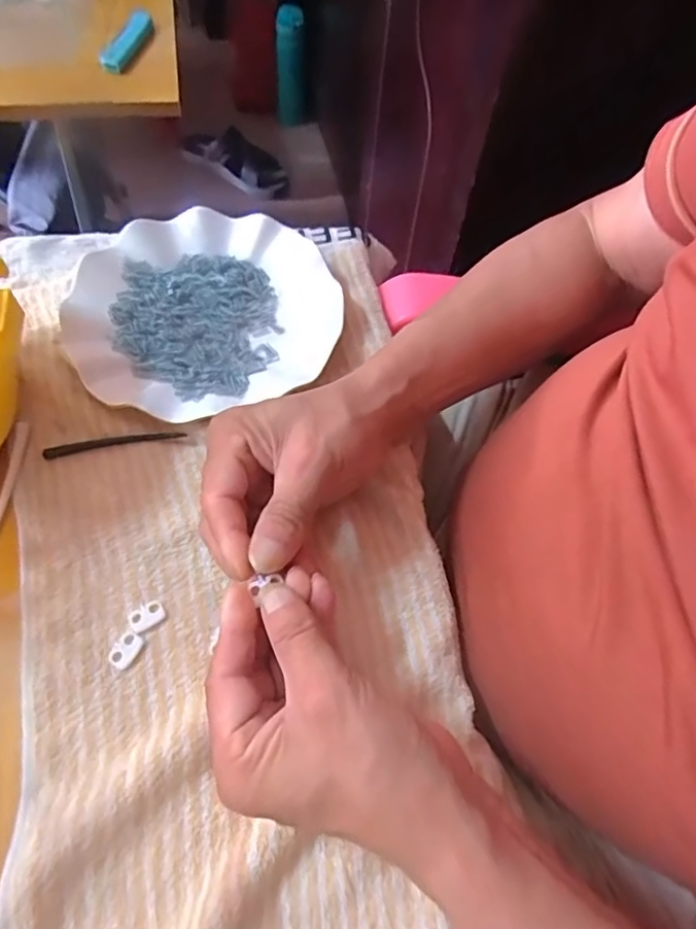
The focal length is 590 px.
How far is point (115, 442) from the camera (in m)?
0.366
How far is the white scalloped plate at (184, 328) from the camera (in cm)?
41.8
